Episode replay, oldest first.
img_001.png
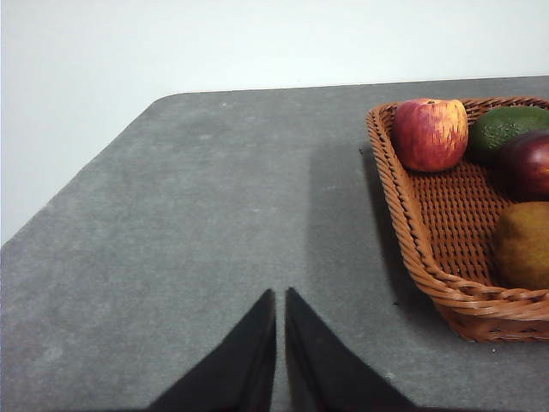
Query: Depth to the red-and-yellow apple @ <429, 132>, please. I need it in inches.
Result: 13.9 inches
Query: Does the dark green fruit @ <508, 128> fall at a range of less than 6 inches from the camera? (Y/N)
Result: N
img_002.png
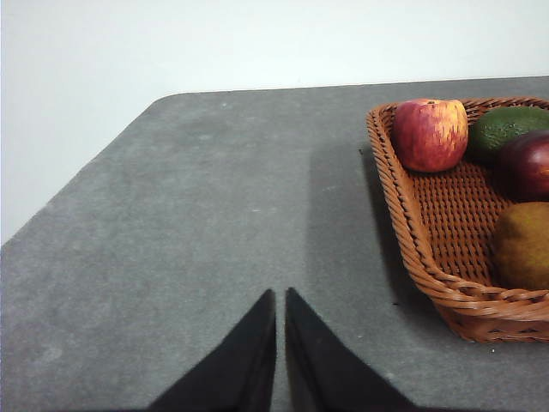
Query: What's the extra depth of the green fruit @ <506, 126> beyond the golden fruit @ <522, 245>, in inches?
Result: 4.4 inches
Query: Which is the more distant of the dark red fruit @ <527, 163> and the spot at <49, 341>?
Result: The dark red fruit @ <527, 163>
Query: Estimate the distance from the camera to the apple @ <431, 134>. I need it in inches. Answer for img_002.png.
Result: 13.9 inches
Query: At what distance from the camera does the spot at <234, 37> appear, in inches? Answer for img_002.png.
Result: 26.2 inches
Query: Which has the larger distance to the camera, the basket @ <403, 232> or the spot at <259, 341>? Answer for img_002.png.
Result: The basket @ <403, 232>
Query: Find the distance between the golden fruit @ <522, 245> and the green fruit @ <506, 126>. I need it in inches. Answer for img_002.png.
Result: 6.2 inches
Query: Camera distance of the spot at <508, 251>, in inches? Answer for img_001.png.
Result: 10.2 inches
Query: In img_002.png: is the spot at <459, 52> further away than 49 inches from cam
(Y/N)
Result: N
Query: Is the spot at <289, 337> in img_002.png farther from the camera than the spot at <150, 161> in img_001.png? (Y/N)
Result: N
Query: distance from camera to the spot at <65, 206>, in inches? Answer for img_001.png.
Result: 16.1 inches
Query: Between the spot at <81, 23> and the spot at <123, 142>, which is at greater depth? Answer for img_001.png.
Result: The spot at <81, 23>
